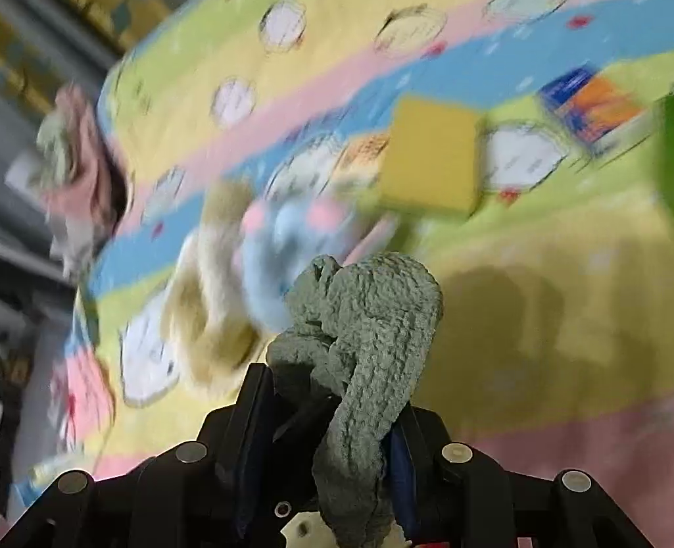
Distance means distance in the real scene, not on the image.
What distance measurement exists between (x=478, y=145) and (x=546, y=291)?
113 mm

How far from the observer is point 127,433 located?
0.341 m

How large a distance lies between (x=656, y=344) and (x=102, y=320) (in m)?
0.582

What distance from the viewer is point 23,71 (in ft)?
2.672

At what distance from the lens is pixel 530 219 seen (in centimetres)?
23.0

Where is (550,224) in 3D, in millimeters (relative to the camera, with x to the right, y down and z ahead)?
(129, -30, 220)

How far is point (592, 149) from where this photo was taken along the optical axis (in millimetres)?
209

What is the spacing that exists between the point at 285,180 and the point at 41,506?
38.0 centimetres

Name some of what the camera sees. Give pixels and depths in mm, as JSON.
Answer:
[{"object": "grey-green plush cloth", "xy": [364, 329], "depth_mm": 103}, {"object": "flat yellow sponge", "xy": [430, 158], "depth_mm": 255}]

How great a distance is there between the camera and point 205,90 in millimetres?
561

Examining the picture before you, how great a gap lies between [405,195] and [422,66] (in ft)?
0.687

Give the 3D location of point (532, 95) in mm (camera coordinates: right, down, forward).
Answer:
(159, -144, 278)

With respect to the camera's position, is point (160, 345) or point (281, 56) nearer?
point (160, 345)

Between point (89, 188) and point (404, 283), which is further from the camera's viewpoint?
point (89, 188)

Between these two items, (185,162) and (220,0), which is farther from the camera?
(185,162)

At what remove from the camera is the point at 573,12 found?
292 mm

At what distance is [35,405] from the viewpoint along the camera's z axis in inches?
60.76

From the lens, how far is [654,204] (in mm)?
180
